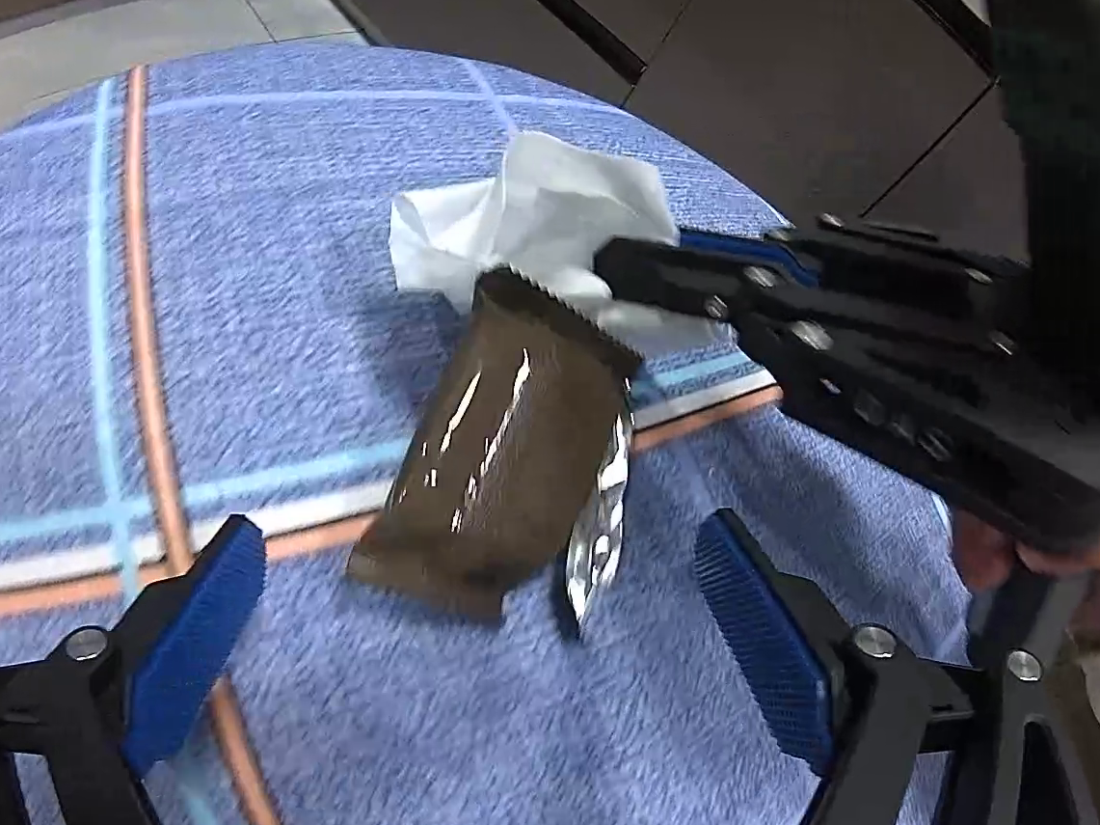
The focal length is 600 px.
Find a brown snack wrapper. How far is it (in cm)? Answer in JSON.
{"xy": [499, 462], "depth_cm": 13.0}
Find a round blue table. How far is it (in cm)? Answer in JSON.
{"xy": [18, 316], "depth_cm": 13.5}
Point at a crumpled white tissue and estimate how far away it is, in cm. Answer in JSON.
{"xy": [538, 209], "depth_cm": 16.1}
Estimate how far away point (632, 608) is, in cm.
16.1
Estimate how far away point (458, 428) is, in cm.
12.9
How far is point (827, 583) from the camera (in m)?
0.188
